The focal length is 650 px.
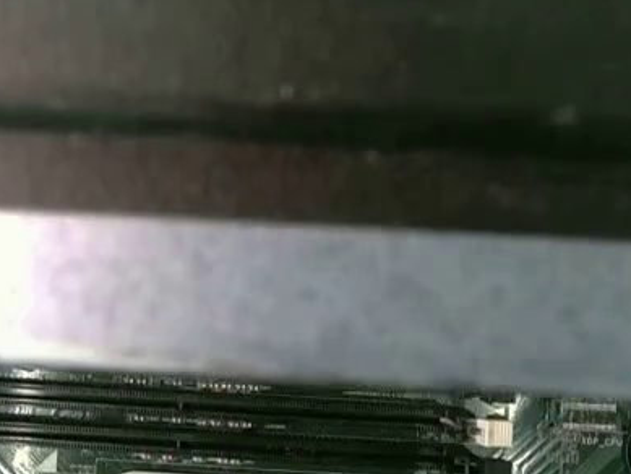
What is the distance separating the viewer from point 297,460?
17.0cm

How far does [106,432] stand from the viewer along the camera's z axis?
0.169m

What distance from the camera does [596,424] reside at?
179 mm

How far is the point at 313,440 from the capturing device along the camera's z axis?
0.171 m

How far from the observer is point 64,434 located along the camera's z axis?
6.62 inches

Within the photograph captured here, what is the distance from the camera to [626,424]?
0.589 feet

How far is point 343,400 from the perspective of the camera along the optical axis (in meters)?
0.168

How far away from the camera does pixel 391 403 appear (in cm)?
17.0

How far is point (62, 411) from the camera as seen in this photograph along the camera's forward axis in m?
0.168
